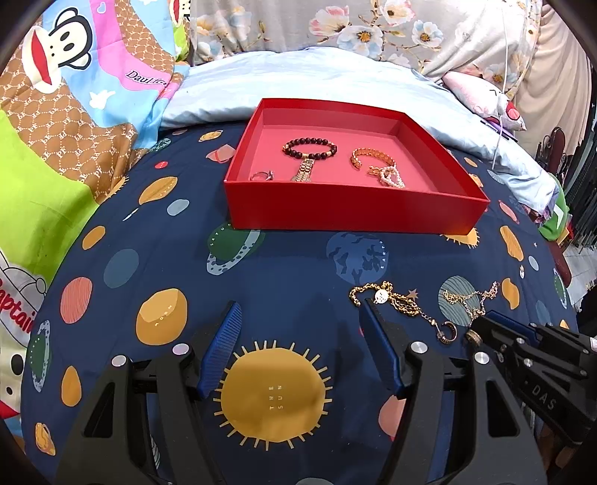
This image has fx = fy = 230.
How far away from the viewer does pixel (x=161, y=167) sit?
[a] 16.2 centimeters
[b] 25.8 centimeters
b
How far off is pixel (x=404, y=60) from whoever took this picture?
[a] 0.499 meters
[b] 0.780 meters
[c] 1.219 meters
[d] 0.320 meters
b
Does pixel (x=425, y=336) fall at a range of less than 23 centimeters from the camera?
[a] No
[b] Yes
b
